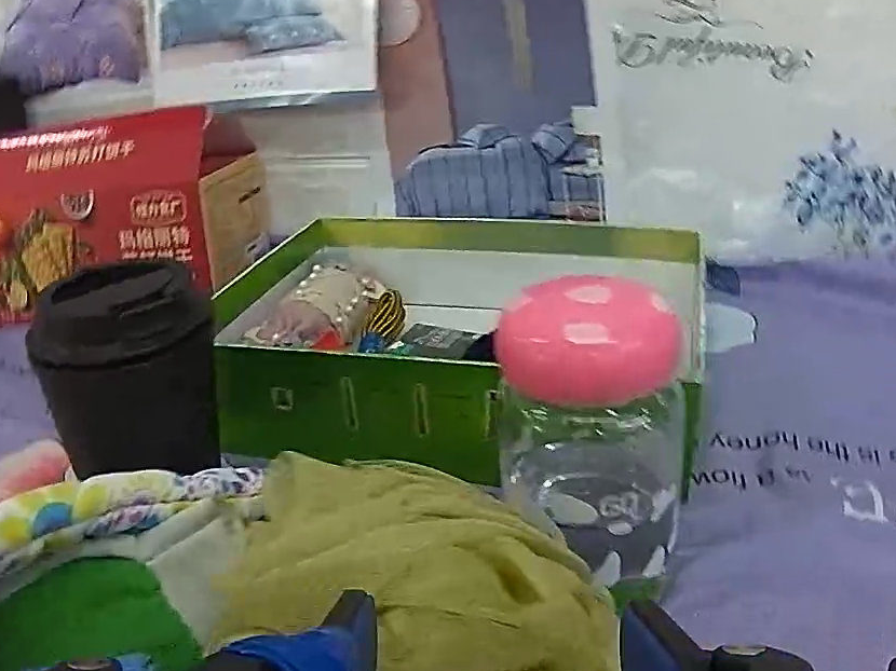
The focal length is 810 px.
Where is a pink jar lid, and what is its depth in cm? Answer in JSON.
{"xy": [579, 341], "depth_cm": 26.2}
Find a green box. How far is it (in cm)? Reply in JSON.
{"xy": [321, 405], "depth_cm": 39.8}
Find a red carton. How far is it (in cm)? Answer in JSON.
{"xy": [147, 186], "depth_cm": 54.0}
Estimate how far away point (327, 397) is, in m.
0.393
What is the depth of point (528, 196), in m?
0.623
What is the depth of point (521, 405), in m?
0.286
